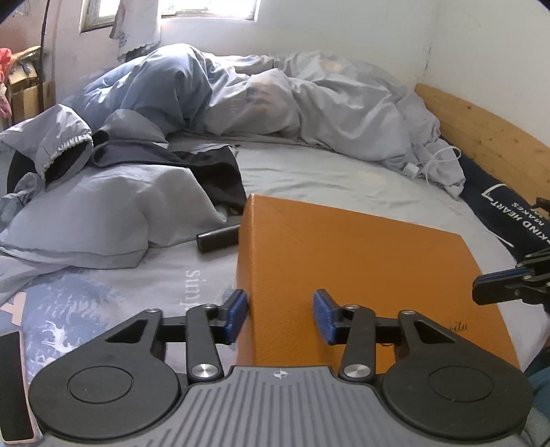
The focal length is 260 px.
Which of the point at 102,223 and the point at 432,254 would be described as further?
the point at 102,223

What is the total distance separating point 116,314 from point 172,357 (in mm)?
101

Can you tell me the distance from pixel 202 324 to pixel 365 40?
158.1cm

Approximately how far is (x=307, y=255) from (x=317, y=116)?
81.0cm

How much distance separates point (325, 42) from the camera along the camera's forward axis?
106.2cm

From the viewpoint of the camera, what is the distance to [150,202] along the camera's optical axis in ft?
1.178

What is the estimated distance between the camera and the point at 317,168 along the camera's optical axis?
72.7 centimetres

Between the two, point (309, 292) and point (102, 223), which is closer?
point (309, 292)

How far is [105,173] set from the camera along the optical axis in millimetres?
330

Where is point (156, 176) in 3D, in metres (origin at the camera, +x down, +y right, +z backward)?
(-0.094, -0.201, -0.367)

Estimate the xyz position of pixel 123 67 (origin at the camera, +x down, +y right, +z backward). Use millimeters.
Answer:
(-672, -632, -712)

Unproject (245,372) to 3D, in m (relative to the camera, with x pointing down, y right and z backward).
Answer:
(0.034, -0.009, -0.058)

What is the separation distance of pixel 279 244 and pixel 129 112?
0.611 metres

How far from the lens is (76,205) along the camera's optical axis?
0.979ft

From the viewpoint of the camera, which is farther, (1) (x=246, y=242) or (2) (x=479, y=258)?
(2) (x=479, y=258)

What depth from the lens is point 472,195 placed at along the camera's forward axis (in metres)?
0.809

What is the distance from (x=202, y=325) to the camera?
9.0cm

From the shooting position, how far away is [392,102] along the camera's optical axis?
2.955 feet

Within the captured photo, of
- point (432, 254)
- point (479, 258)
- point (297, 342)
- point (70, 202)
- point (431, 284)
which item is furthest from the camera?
point (479, 258)

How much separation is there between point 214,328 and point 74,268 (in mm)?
358

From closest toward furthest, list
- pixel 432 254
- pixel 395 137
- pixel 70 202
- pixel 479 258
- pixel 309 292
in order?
1. pixel 309 292
2. pixel 432 254
3. pixel 70 202
4. pixel 479 258
5. pixel 395 137

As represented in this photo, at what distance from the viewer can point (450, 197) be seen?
2.682 ft

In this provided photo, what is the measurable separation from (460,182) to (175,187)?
39.32 inches
